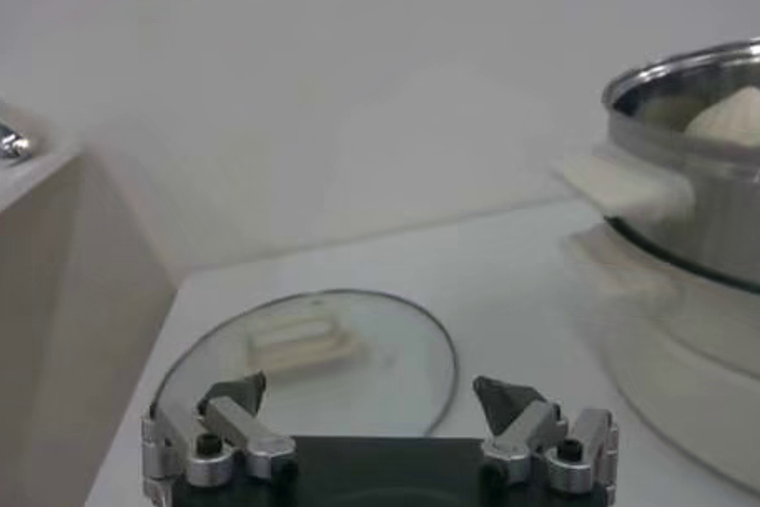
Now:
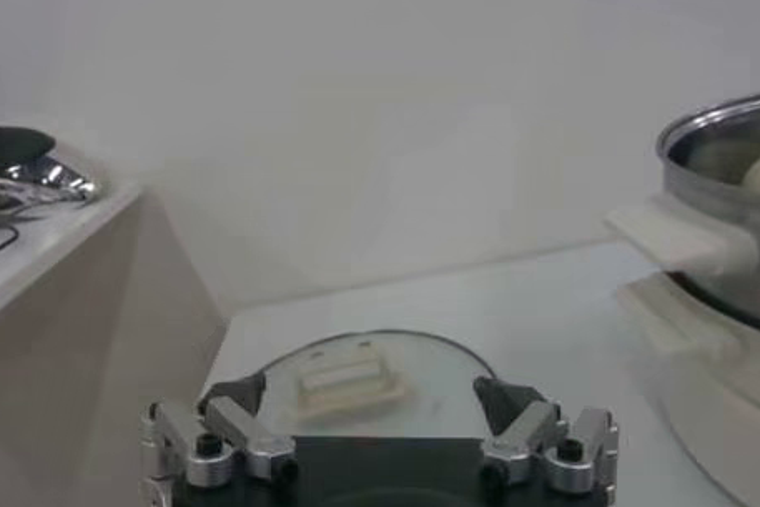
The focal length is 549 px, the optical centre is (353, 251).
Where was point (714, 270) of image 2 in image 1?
[653, 214]
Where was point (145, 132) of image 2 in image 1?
[82, 85]
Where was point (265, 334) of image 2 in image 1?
[215, 296]
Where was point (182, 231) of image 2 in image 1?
[126, 191]
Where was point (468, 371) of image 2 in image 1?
[418, 328]
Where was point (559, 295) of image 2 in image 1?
[508, 252]
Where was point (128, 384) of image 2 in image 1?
[75, 351]
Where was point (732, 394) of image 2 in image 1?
[667, 339]
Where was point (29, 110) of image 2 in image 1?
out of view
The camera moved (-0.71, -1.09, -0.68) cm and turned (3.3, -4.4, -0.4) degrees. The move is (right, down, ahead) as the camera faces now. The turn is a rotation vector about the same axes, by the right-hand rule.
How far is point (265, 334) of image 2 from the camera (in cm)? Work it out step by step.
Same point in image 1: (215, 296)
Lens distortion: small
Without the rotation = (215, 296) rotated by (-3.3, 4.4, 0.4) degrees = (258, 326)
Disparity in y = 326 − 334 = -8 px, too small to triangulate
Depth by eye ≈ 67.6 cm
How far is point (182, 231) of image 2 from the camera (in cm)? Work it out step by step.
Same point in image 1: (126, 191)
Lens distortion: small
Without the rotation = (126, 191) rotated by (-3.3, 4.4, 0.4) degrees = (175, 223)
Disparity in y = 223 − 231 = -8 px, too small to triangulate
Depth by eye ≈ 71.6 cm
